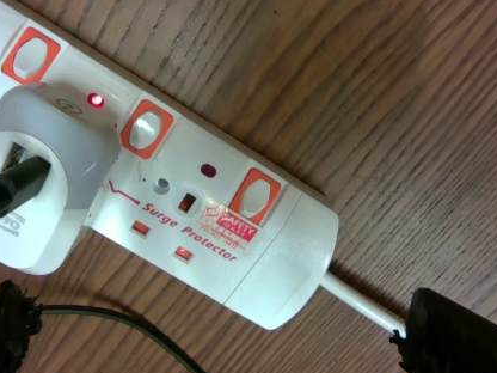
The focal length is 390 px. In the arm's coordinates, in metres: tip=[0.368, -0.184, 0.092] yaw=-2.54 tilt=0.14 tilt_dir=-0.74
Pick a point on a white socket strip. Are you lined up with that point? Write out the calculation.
White socket strip: at (198, 206)
Spot straight below the gripper: (227, 197)
Gap right in the picture ≈ -0.012 m
Gap up in the picture ≈ -0.004 m
Picture right, in the arm's axes = (cos(yaw), sin(yaw)) = (cos(-2.54), sin(-2.54)) = (-0.824, -0.566)
Picture up, in the arm's axes = (-sin(yaw), cos(yaw)) = (0.566, -0.824)
Move = gap right × picture right + gap up × picture up = -0.012 × (-0.824, -0.566) + (-0.004) × (0.566, -0.824) = (0.008, 0.010) m
Goal = tip + move = (0.368, -0.184) + (0.008, 0.010) = (0.376, -0.174) m
Distance to move = √(0.008² + 0.010²) = 0.013 m
Lined up (within 0.02 m)? 0.013 < 0.02, so yes
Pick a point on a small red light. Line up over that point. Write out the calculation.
Small red light: at (96, 99)
Spot straight below the gripper: (227, 197)
Gap right in the picture ≈ -0.054 m
Gap up in the picture ≈ 0.041 m
Picture right, in the arm's axes = (cos(yaw), sin(yaw)) = (cos(-2.54), sin(-2.54)) = (-0.824, -0.566)
Picture up, in the arm's axes = (-sin(yaw), cos(yaw)) = (0.566, -0.824)
Move = gap right × picture right + gap up × picture up = -0.054 × (-0.824, -0.566) + 0.041 × (0.566, -0.824) = (0.068, -0.003) m
Goal = tip + move = (0.368, -0.184) + (0.068, -0.003) = (0.436, -0.187) m
Distance to move = √(0.068² + (-0.003)²) = 0.068 m
Lined up to begin with (within 0.02 m)? 0.068 ≥ 0.02, so no
